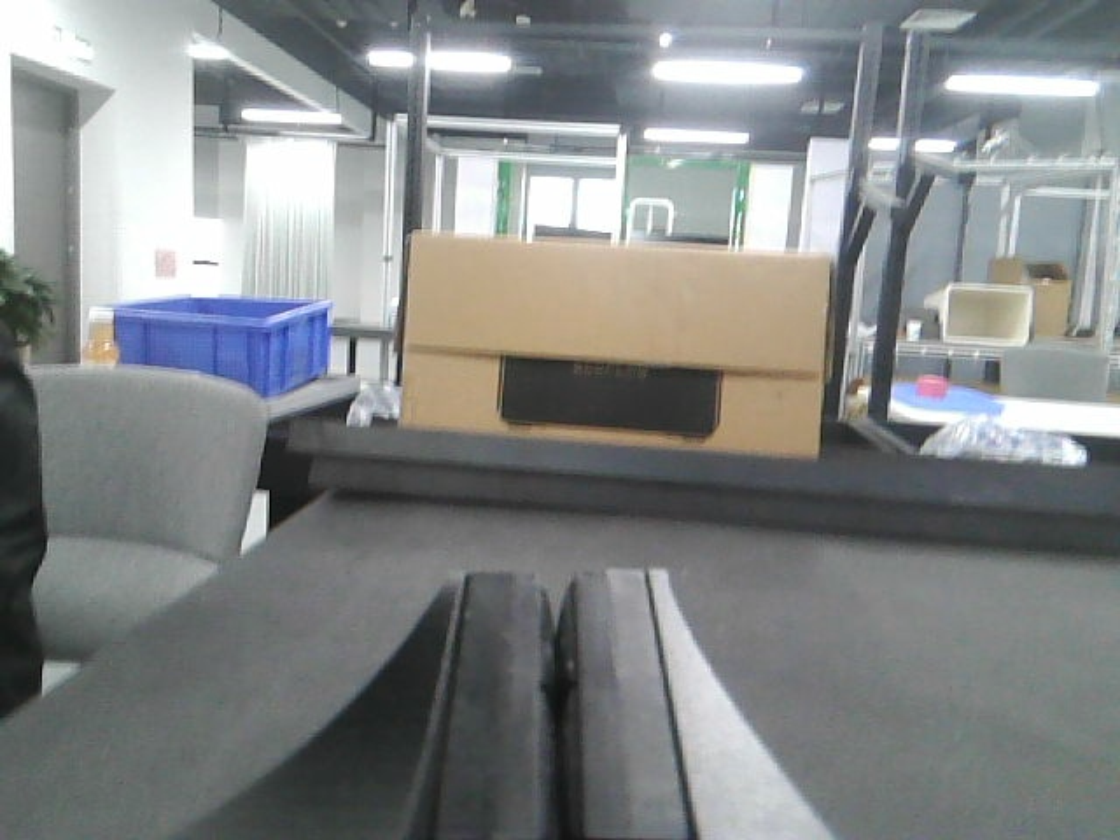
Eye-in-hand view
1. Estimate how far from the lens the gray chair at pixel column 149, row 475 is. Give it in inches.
46.1in
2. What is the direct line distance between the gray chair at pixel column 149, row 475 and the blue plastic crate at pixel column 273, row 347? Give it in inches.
13.0in
